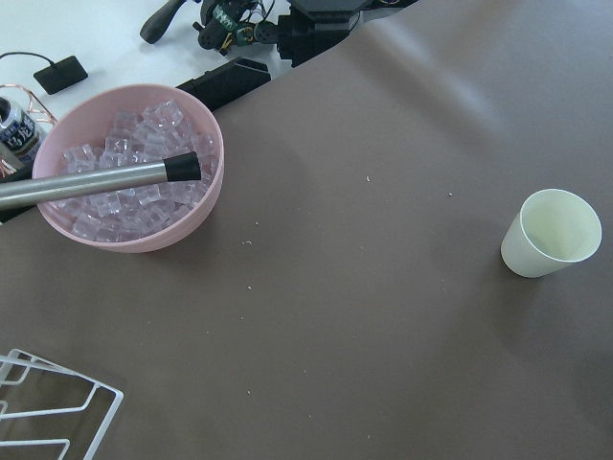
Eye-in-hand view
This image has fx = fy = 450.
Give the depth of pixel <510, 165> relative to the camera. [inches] Looks like 21.6 in.
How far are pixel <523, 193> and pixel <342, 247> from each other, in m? Looks like 0.228 m.
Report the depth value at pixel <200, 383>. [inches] I'd say 18.1 in.
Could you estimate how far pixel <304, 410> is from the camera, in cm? Pixel <304, 410> sits about 44.6 cm away.
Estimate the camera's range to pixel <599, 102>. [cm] Approximately 57.9 cm.
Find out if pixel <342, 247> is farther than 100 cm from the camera No.
